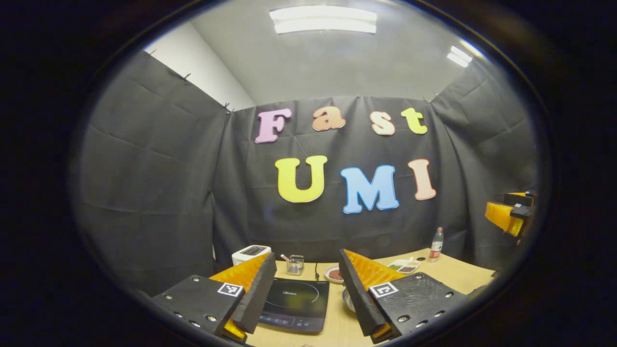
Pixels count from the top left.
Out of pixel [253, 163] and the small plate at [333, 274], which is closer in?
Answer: The small plate at [333, 274] is in front.
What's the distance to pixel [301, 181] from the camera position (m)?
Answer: About 1.017 m from the camera.
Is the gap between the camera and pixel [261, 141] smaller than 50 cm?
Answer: No.
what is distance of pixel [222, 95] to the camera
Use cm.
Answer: I'd say 168.4 cm.
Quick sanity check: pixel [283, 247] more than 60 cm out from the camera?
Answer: Yes.
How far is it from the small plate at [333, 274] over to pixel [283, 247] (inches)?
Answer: Close to 16.2 in.
